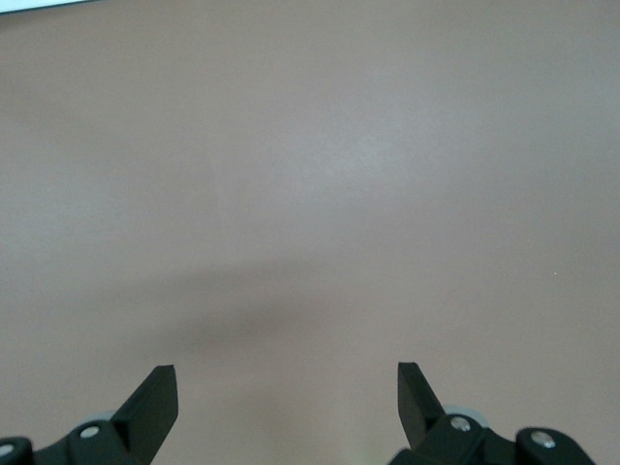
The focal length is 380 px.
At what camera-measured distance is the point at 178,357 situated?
0.669 m

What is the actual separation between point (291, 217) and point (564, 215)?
18.94 inches

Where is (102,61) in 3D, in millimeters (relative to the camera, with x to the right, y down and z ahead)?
(-355, -292, 627)

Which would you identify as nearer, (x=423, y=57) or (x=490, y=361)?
(x=423, y=57)

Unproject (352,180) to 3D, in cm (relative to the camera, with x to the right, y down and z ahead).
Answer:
(6.8, -9.2, 64.9)

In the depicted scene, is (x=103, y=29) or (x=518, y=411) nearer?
(x=103, y=29)

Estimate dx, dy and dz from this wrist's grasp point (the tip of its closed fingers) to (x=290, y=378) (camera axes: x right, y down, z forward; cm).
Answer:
(-3.0, 20.1, 51.2)

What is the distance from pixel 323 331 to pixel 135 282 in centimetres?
34.4

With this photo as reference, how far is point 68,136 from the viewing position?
637 millimetres

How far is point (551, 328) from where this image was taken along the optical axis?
2.205 ft

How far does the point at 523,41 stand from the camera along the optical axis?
0.629m

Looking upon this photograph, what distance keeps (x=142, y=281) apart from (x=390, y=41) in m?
0.595

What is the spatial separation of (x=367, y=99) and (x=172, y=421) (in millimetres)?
592

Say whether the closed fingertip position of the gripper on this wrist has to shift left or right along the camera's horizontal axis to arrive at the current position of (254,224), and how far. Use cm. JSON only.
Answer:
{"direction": "left", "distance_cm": 9.0}

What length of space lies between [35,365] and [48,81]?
499mm

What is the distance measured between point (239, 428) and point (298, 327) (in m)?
0.218

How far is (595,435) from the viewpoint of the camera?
0.691m

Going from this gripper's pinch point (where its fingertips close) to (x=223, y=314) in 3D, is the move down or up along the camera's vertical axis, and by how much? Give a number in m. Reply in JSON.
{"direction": "down", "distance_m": 0.083}

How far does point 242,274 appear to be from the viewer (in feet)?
2.164

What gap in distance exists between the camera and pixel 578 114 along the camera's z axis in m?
0.640

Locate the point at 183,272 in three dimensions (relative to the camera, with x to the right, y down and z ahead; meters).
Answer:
(-0.226, 0.068, 0.658)

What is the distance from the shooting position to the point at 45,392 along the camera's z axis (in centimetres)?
67.2

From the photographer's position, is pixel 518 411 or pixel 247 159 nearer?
pixel 247 159

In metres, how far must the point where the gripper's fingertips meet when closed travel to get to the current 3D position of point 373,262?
0.510

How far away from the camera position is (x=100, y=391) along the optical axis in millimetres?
672
